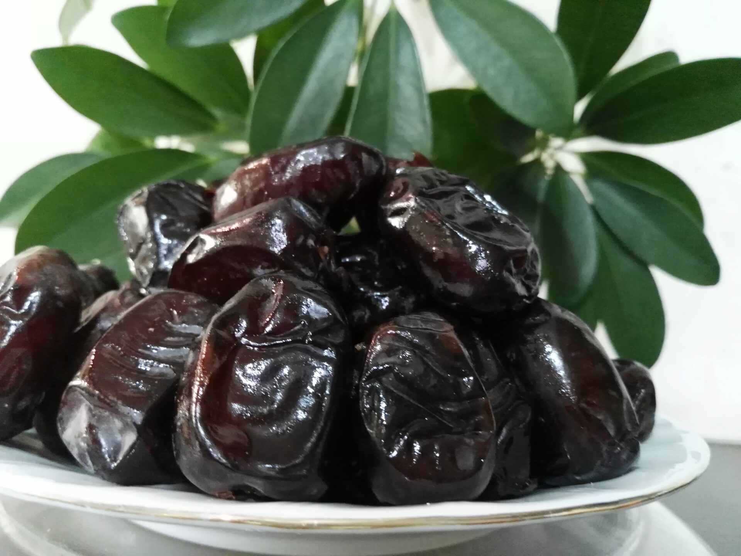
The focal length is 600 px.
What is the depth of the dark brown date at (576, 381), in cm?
12.2
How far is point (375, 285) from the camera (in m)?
0.129
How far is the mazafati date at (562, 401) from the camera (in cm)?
12.2
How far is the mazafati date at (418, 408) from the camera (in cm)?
10.9
